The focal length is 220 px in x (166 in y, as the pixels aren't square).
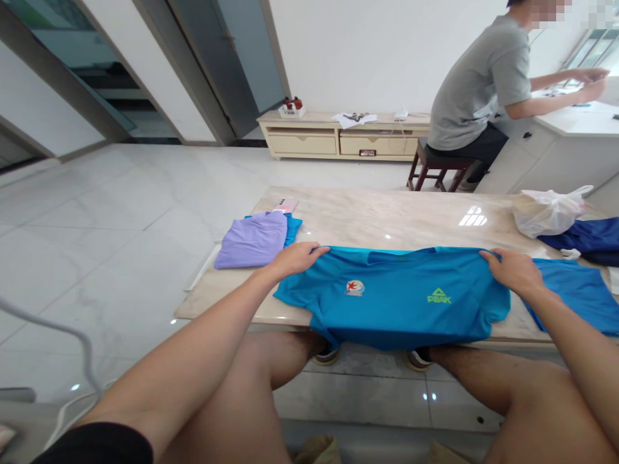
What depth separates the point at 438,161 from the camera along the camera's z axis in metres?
1.21

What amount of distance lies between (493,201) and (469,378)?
81.5cm

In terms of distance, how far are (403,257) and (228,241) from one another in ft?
1.68

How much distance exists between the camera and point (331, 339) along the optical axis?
0.52 meters

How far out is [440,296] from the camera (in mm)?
437

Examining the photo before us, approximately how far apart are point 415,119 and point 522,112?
1.11m

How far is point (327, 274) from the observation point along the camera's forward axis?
0.53 metres

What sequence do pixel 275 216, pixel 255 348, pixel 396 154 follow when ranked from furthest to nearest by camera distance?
pixel 396 154 > pixel 275 216 > pixel 255 348

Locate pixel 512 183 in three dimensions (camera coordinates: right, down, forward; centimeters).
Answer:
(97.4, -31.8, 87.3)

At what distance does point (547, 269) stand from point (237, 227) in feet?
2.94

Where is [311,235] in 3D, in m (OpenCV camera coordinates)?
(0.010, 0.014, 0.724)

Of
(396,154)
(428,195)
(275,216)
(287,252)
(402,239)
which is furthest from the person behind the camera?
(396,154)

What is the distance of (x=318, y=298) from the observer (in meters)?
0.52

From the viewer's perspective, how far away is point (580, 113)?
71.2 cm

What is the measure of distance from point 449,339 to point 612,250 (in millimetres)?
606

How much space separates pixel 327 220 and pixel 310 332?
46.2cm

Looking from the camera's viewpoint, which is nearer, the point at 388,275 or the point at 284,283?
the point at 388,275

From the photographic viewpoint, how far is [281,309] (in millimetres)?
527

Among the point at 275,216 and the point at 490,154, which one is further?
the point at 490,154

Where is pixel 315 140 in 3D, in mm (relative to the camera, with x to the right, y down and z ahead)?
(63, -1049, 1941)

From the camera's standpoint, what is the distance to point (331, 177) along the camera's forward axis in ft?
6.37

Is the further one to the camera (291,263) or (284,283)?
(284,283)

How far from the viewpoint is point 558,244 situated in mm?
507
